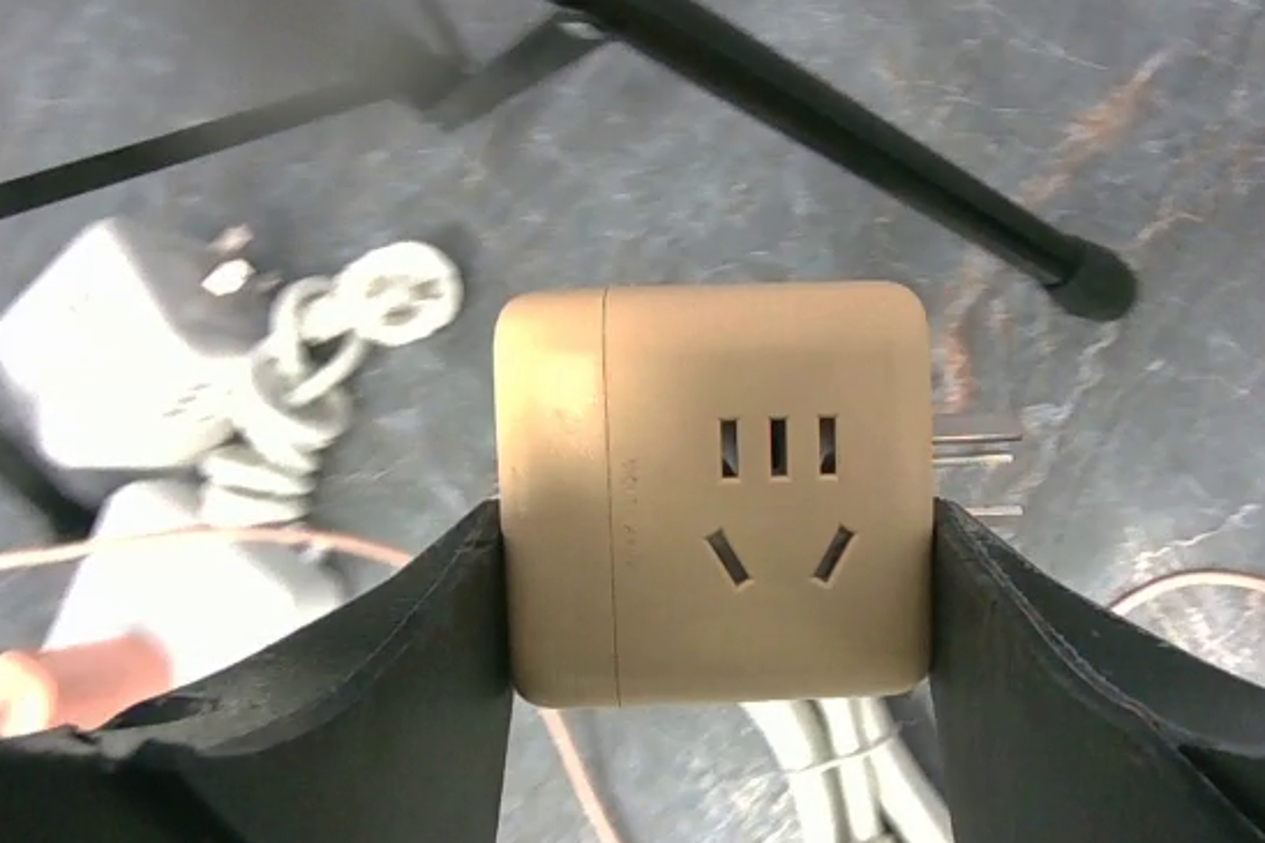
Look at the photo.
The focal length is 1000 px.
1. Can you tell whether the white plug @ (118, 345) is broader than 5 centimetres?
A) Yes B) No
A
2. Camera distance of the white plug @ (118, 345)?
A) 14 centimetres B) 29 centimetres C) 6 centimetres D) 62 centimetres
B
